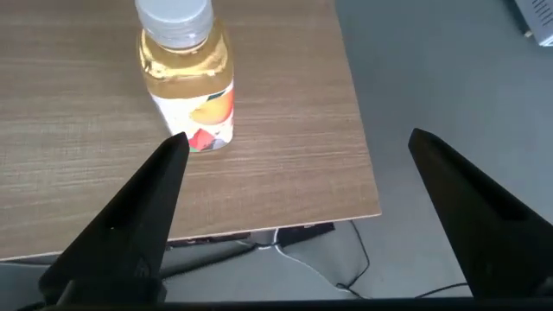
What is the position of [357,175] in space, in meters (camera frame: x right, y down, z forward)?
(0.104, 0.029, 0.355)

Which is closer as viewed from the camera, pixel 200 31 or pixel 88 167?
pixel 200 31

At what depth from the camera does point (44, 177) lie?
292 millimetres

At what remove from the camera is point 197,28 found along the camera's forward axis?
167 millimetres

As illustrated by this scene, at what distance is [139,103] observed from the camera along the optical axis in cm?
33.2

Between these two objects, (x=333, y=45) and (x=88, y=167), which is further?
(x=333, y=45)

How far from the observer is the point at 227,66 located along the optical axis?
20.7cm

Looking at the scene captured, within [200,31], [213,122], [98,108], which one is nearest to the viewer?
[200,31]

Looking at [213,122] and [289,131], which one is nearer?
[213,122]

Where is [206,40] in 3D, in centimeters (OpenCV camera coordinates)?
(-4.5, -7.4, 18.4)

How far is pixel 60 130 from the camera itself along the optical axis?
30.9 centimetres

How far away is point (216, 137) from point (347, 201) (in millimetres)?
176

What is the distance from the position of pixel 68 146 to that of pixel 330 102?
1.030 feet

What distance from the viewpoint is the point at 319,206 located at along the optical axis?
0.336 m

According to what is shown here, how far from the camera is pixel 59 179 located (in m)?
0.295

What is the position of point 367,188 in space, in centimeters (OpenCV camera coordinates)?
(11.6, 4.5, 35.3)

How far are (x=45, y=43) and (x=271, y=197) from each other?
0.321 meters

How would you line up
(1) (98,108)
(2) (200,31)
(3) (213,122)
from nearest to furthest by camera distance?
(2) (200,31)
(3) (213,122)
(1) (98,108)

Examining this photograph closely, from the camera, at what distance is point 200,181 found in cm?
31.8

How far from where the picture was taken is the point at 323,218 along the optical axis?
332mm

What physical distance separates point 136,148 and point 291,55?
228 mm

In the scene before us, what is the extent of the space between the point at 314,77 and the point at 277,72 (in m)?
0.052

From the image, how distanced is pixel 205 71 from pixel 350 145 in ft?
0.748
